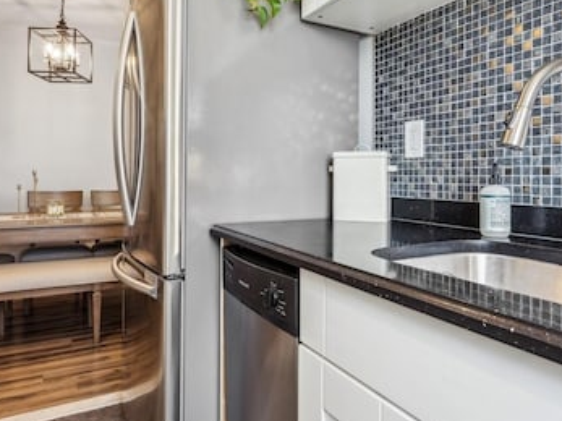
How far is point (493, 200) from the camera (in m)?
1.20
